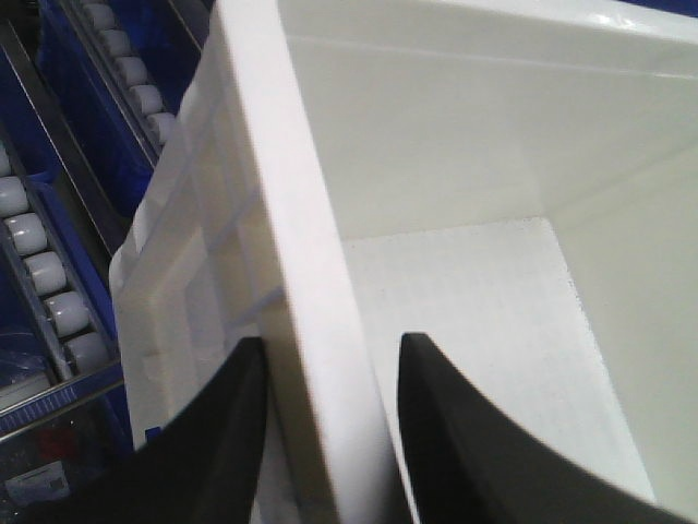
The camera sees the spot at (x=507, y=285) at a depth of 0.41 m.
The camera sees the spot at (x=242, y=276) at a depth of 0.13 m.
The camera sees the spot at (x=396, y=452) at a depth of 0.07 m.
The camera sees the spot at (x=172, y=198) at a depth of 0.19 m.
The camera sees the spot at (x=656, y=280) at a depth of 0.38 m.
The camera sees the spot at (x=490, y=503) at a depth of 0.06 m.
